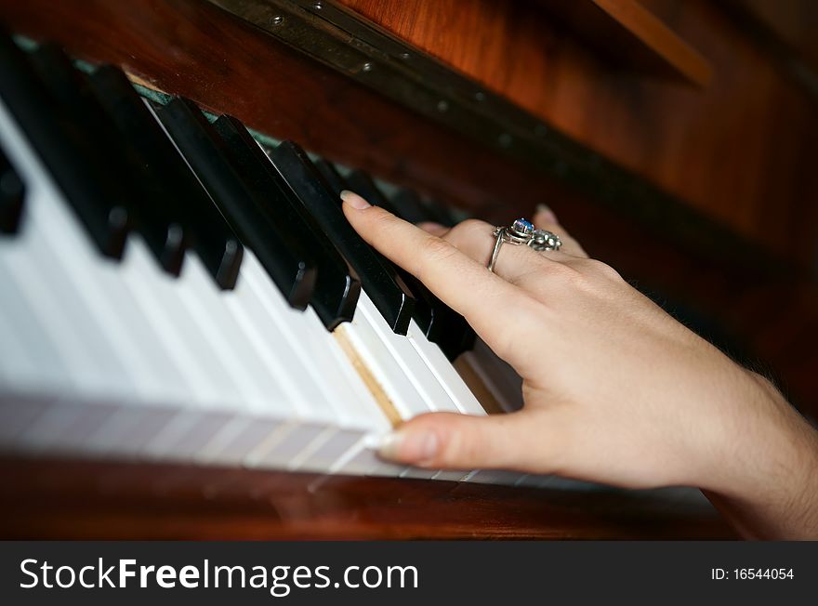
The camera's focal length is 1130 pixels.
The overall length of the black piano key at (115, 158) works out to 8.6 centimeters.
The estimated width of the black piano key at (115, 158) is 1.2 centimeters.
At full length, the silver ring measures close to 2.7 centimeters.
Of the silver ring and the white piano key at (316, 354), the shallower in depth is the white piano key.
